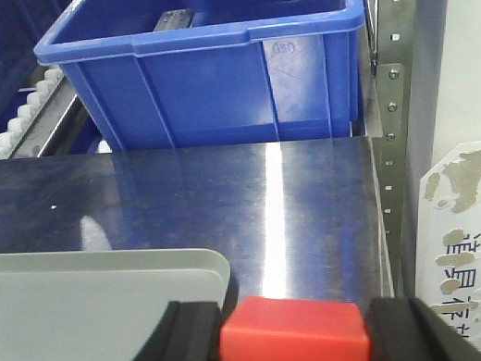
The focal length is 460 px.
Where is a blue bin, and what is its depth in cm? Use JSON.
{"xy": [261, 69], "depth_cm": 48.8}
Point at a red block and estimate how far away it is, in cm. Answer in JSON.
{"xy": [294, 355], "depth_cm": 9.9}
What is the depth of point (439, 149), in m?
0.775
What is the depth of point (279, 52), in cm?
47.4
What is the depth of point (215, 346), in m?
0.098
